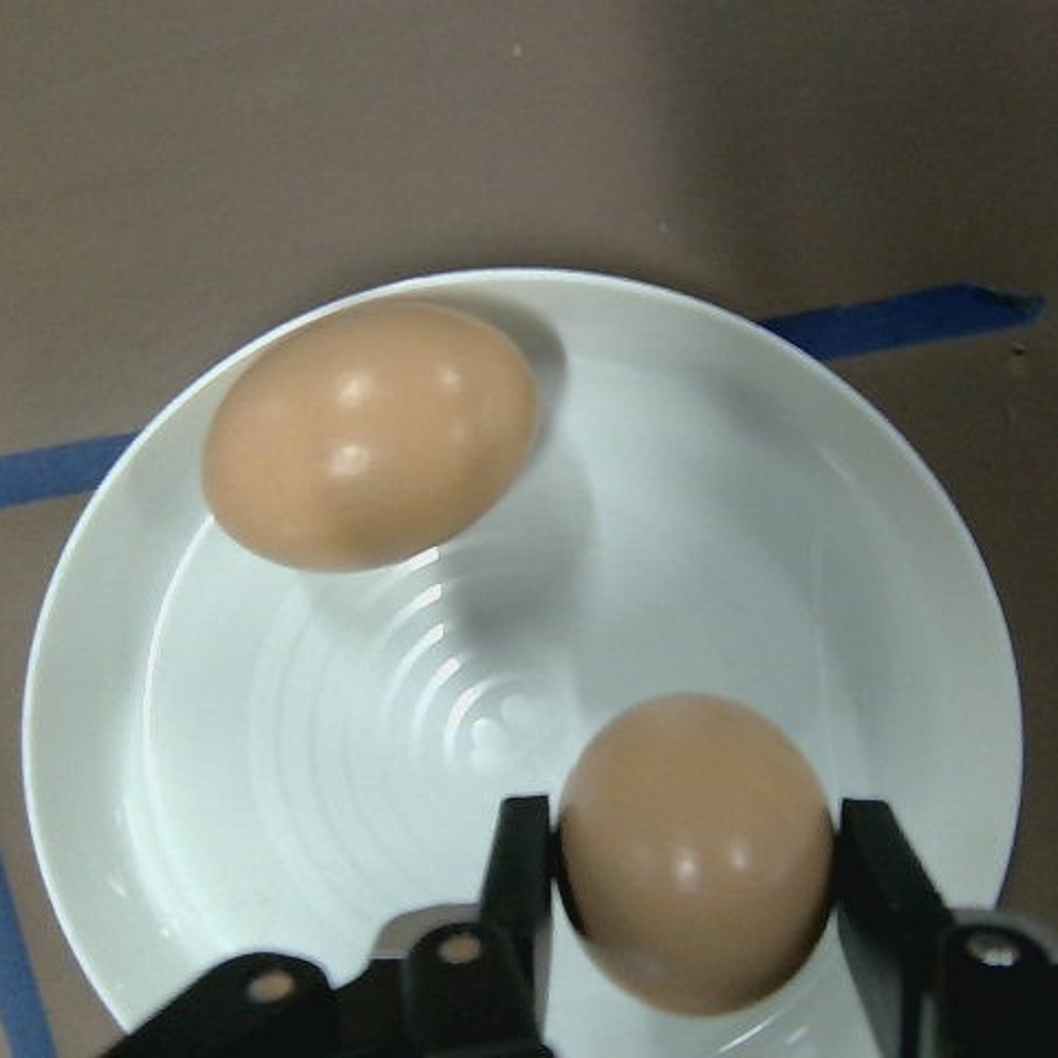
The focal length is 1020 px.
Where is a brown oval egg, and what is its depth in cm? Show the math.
Location: (697, 847)
Opposite edges: (695, 695), (695, 1017)
Span in pixels = 1017 - 695 = 322 px
True span ≈ 4.2 cm
Distance = focal length × true span / span in pixels = 1020 × 4.2 / 322 = 13.3 cm
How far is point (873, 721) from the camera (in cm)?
19.9
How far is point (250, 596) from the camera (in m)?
0.196
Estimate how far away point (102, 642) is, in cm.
19.1
